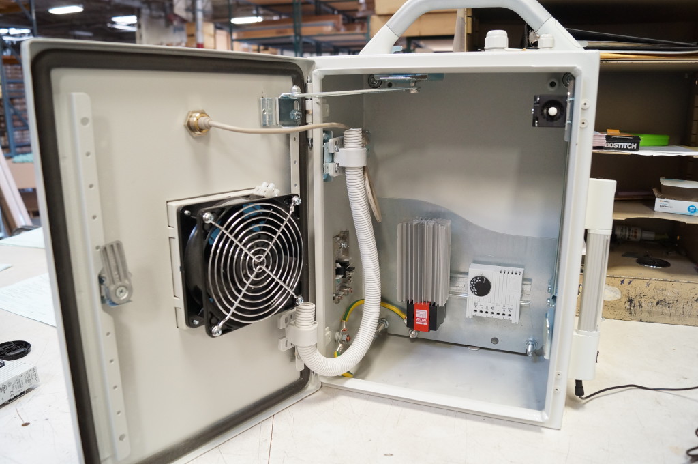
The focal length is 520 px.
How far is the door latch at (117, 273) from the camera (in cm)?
42.6
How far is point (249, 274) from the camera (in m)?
0.491
